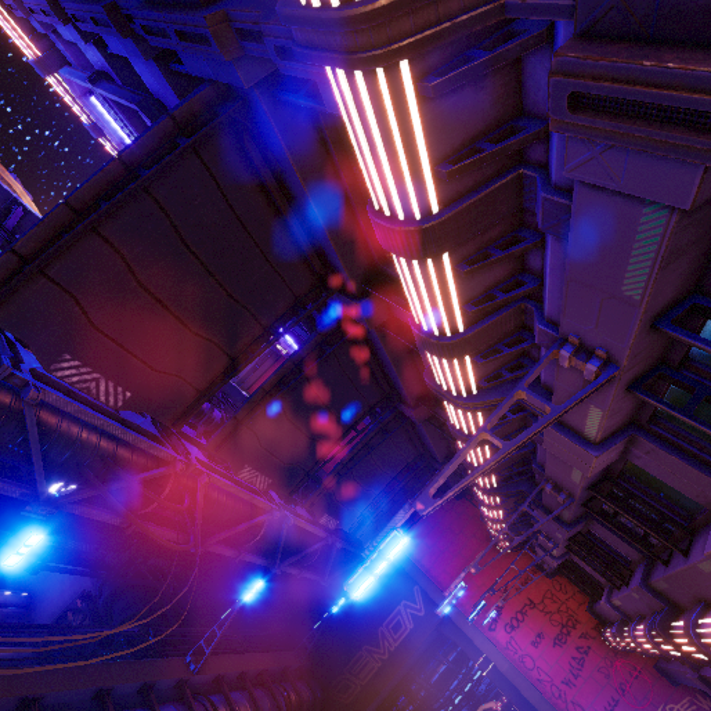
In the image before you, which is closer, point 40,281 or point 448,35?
point 448,35

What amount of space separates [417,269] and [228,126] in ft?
11.9

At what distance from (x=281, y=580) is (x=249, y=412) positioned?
17.9m

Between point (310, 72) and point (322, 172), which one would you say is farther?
point (322, 172)

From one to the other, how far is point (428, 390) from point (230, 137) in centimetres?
813

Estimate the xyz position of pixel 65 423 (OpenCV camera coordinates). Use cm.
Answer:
(-583, 138, 865)

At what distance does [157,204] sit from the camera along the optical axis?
241 inches

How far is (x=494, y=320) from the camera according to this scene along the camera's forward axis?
210 inches

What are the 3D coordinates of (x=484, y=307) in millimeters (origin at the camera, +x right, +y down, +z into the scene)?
(1422, -521, 4970)

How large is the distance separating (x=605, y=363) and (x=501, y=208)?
1.78 m

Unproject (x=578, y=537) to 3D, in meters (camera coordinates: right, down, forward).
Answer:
(6.15, 5.04, 12.26)

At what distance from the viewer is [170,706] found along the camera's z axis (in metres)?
12.0

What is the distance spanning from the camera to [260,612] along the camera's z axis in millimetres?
22890

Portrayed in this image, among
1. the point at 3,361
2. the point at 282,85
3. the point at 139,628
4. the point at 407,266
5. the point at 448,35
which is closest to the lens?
the point at 448,35

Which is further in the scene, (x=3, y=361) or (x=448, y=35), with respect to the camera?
(x=3, y=361)

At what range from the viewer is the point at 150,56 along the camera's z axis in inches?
272

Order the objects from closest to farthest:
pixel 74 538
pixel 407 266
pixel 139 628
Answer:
pixel 407 266
pixel 139 628
pixel 74 538

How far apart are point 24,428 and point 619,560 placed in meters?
13.6

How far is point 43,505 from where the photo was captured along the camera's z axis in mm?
8330

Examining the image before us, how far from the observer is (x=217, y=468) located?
1352cm

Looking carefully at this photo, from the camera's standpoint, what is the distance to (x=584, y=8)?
216 centimetres

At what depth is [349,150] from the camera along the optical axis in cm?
628

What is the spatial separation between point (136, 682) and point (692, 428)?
44.8 ft
